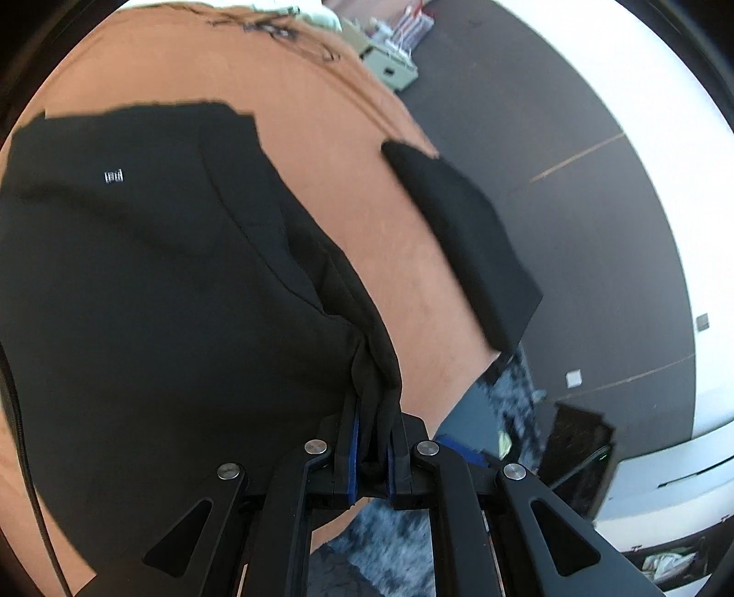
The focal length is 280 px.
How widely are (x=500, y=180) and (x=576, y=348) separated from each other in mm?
964

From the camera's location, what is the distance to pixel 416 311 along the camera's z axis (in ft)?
1.037

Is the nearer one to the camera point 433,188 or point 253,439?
point 253,439

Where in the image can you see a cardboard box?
(390,69)

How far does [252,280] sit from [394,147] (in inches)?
14.21

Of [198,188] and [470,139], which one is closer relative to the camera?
[198,188]

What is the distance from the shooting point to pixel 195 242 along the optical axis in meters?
0.123

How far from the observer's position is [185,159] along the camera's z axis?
12.7 centimetres

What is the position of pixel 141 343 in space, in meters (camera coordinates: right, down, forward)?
(-0.107, 0.013, 0.101)

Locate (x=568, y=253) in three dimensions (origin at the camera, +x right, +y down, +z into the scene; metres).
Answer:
(0.969, -0.309, 1.100)

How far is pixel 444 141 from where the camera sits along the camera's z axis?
129.2 centimetres

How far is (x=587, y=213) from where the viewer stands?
3.173 ft

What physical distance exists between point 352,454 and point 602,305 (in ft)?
4.989

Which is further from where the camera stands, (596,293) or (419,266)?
(596,293)

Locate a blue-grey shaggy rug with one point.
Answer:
(390,565)

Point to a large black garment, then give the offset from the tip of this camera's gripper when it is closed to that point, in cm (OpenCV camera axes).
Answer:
[152, 299], offset (-10.5, -4.3, -2.3)

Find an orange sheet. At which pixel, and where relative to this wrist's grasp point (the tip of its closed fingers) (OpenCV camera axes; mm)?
(330,152), offset (-46, -235, 170)

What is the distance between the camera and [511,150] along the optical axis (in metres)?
1.099

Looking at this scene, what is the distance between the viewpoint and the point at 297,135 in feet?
0.902

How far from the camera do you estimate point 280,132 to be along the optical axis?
0.258 meters

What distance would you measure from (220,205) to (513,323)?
0.467 m
